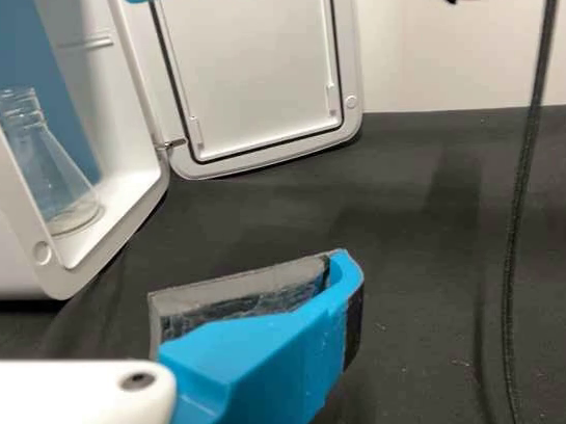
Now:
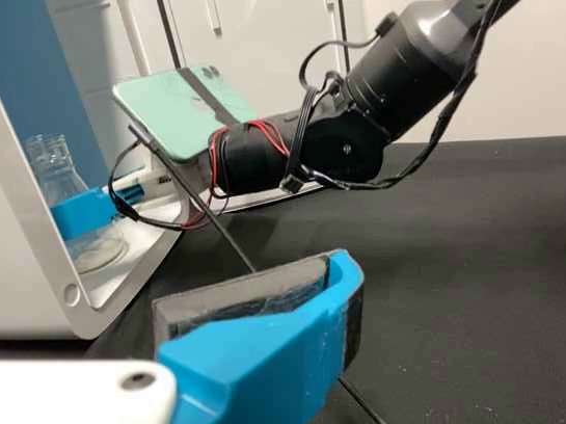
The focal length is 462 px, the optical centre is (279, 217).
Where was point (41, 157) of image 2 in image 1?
[10, 111]
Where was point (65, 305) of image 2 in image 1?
[35, 263]
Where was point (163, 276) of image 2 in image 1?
[143, 238]
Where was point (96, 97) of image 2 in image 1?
[69, 52]
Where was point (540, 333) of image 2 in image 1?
[521, 292]
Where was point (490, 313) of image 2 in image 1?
[471, 273]
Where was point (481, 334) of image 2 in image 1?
[462, 293]
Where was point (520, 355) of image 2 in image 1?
[500, 314]
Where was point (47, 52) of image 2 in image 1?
[16, 1]
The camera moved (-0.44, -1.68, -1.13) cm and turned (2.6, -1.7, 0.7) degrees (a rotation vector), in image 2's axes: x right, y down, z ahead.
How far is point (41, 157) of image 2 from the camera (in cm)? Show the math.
Match in image 1: (10, 111)
Lens distortion: too large to triangulate
Depth: about 45.6 cm
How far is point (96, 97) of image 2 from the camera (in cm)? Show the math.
Match in image 1: (69, 52)
Lens distortion: small
Without the rotation = (69, 52) rotated by (-2.6, 1.7, -0.7) degrees = (86, 80)
Shift in y = 80 - 97 = -17 px
Pixels from centre = 80 - 217 = -137 px
Depth = (focal length * move down - pixels from centre * move ahead) / shift = (462 * (-1.68) - (-137) * (-1.13)) / (-17) = (-776.16 - 154.81) / (-17) = -930.97 / (-17) = 54.8 cm
